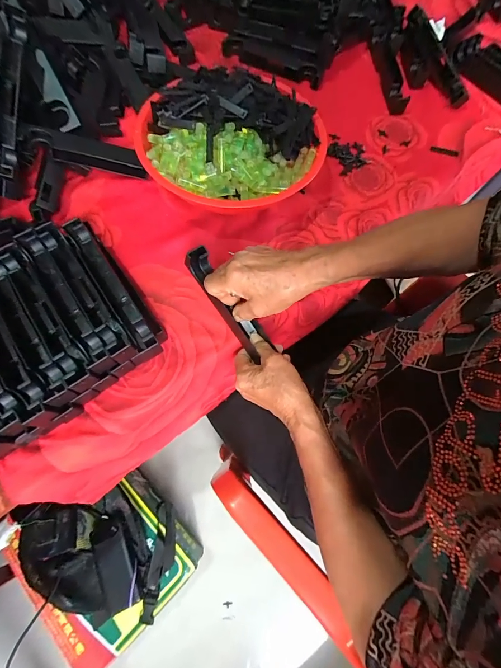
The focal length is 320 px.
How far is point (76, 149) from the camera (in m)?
0.423
